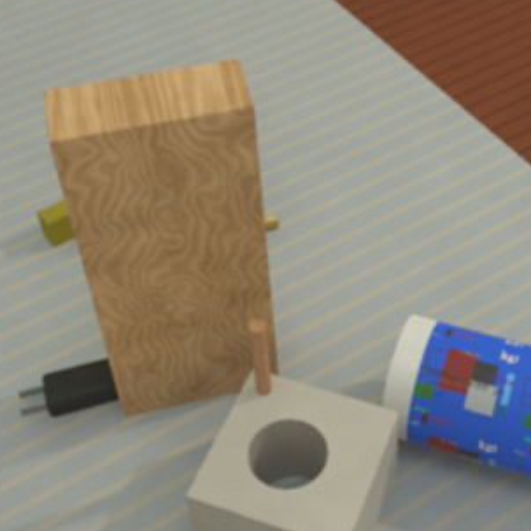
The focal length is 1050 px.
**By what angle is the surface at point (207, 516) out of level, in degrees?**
90

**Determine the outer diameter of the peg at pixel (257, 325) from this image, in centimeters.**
0.8

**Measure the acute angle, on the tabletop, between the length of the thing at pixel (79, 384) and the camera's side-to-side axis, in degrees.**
15

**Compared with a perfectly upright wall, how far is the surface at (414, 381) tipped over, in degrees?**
52

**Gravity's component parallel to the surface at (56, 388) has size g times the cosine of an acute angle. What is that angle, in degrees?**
89

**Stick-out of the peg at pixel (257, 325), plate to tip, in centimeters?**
5.4

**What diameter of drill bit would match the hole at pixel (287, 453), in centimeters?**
4.1

